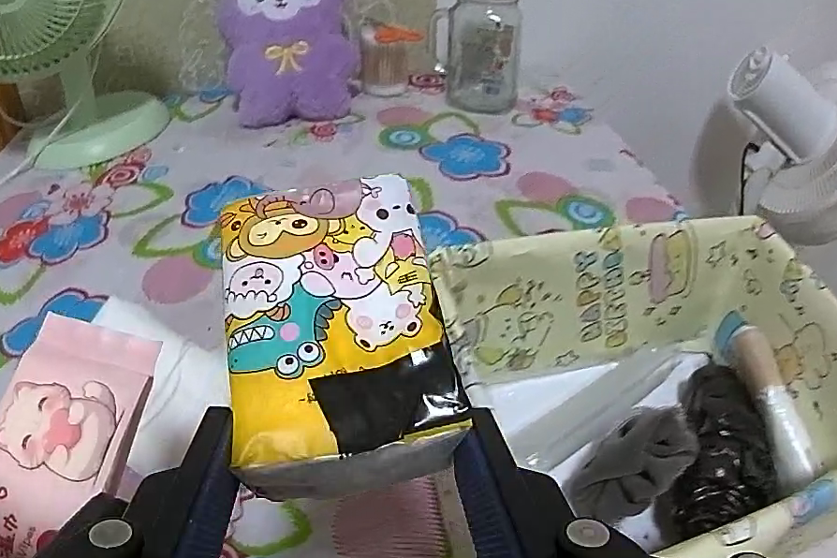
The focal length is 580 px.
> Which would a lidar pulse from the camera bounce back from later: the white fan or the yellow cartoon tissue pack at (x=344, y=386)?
the white fan
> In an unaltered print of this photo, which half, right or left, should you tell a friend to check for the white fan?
right
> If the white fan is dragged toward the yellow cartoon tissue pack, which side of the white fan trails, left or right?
right
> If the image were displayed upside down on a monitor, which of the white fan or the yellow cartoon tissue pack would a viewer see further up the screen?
the yellow cartoon tissue pack
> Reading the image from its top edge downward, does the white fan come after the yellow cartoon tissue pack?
no
